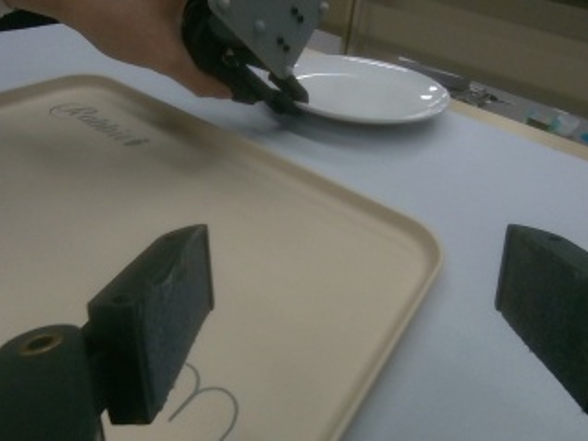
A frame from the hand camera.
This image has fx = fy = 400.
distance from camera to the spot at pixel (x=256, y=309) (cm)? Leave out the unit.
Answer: 21
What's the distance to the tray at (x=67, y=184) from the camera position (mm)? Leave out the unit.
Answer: 277
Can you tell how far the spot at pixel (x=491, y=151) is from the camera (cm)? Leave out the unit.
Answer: 37
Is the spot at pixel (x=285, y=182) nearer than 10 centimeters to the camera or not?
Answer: No.
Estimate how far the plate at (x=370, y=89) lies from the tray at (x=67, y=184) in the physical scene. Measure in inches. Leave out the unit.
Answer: 13
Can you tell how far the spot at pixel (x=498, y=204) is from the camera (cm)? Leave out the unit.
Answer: 31
